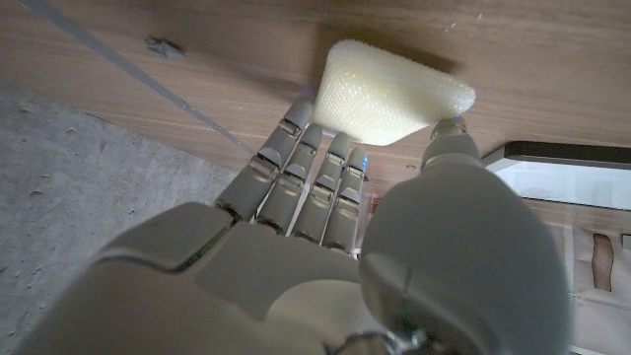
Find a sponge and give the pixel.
column 395, row 89
